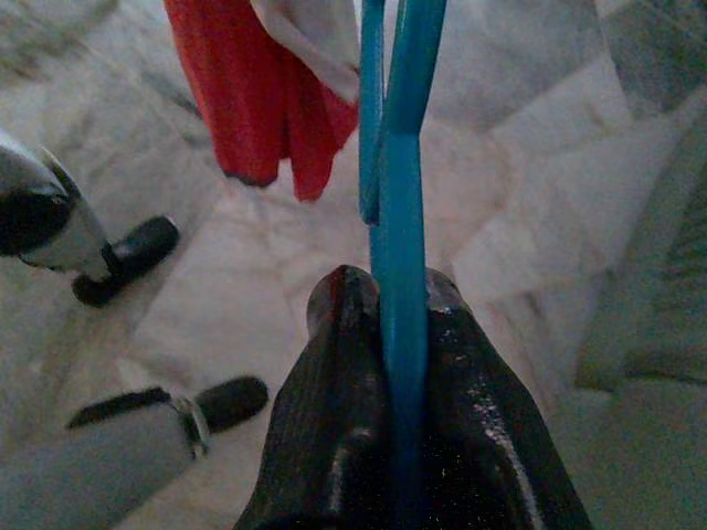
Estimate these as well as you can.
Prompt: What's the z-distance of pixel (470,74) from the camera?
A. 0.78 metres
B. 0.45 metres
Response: A. 0.78 metres

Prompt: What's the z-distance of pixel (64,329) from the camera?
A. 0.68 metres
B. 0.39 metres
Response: A. 0.68 metres

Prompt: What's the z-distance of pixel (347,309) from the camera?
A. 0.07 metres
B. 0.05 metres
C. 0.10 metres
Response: A. 0.07 metres

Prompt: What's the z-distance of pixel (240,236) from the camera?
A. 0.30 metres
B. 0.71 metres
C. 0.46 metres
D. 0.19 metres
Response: B. 0.71 metres

